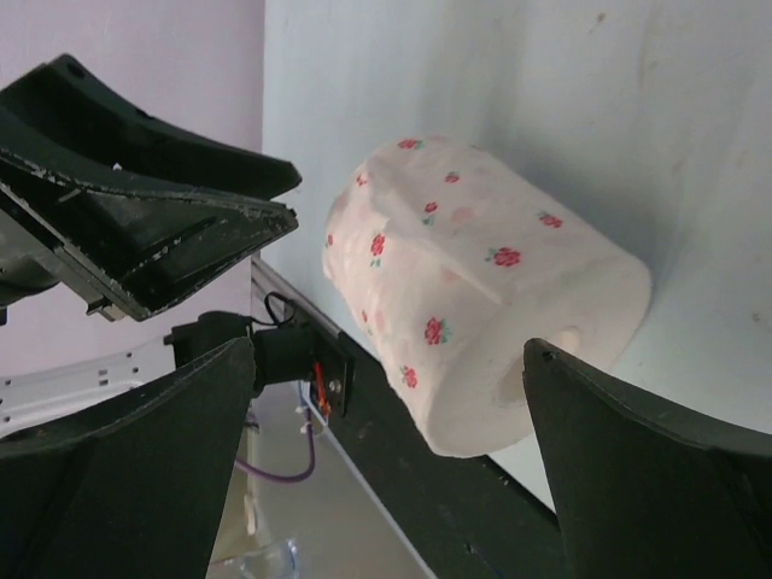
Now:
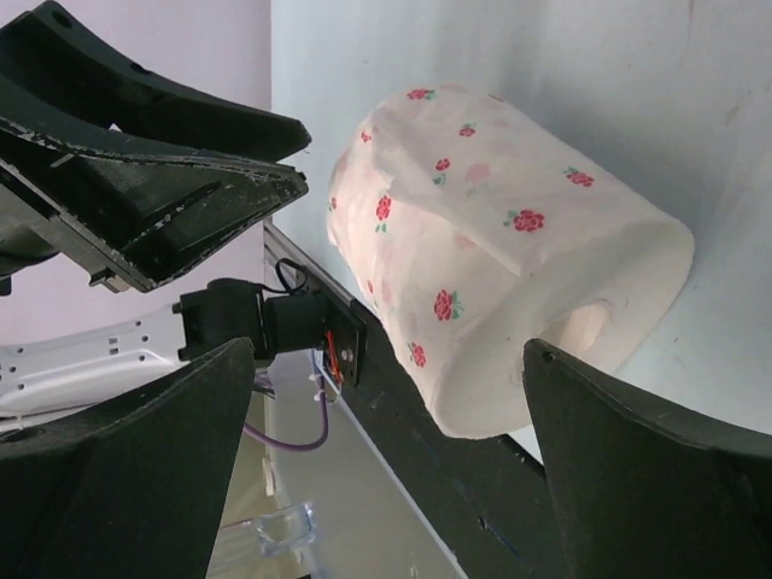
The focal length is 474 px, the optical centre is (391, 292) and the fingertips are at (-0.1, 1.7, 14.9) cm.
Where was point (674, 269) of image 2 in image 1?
[635, 300]
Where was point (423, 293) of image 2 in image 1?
[415, 321]
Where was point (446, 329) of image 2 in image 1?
[436, 353]
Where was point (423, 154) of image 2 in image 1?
[413, 197]
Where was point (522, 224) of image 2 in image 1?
[501, 260]
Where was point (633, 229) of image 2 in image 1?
[598, 265]
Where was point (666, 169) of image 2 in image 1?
[626, 212]
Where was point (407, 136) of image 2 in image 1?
[398, 182]
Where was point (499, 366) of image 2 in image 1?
[483, 387]
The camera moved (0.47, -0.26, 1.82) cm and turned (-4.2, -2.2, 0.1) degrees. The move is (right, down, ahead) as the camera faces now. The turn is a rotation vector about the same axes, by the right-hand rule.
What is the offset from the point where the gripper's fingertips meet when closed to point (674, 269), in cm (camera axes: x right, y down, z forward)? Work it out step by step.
Match in image 1: (635, 300)
Lens distortion: small, but the shift is too small to rely on once the turn is undone
Depth ≈ 16.7 cm
Right of the camera = (x − centre x) × depth ÷ focal length = (674 − 391) × 16.7 ÷ 474 = 10.0 cm
Down from the camera = (y − centre y) × depth ÷ focal length = (269 − 292) × 16.7 ÷ 474 = -0.8 cm
From the fingertips = (right, down, depth) − fingertips = (10.0, -0.8, 16.7) − (-0.1, 1.7, 14.9) = (10.1, -2.5, 1.8) cm
Between the fingers? no
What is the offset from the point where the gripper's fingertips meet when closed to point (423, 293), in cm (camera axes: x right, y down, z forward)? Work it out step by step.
Match in image 1: (415, 321)
Lens distortion: small
Without the rotation = (415, 321) rotated by (4.2, 2.2, -0.1) degrees = (433, 286)
Shift in x = 433 − 423 = 10 px
Pixels from centre = 433 − 391 = 42 px
Depth = (focal length × move right − pixels from centre × move ahead) ÷ shift = (474 × 0.47 − 42 × 1.82) ÷ 10 = (222.78 − 76.44) ÷ 10 = 146.34 ÷ 10 = 14.6 cm
Right of the camera = (x − centre x) × depth ÷ focal length = (423 − 391) × 14.6 ÷ 474 = 1.0 cm
Down from the camera = (y − centre y) × depth ÷ focal length = (293 − 292) × 14.6 ÷ 474 = 0.0 cm
From the fingertips = (right, down, depth) − fingertips = (1.0, 0.0, 14.6) − (-0.1, 1.7, 14.9) = (1.1, -1.7, -0.3) cm
Between the fingers? maybe
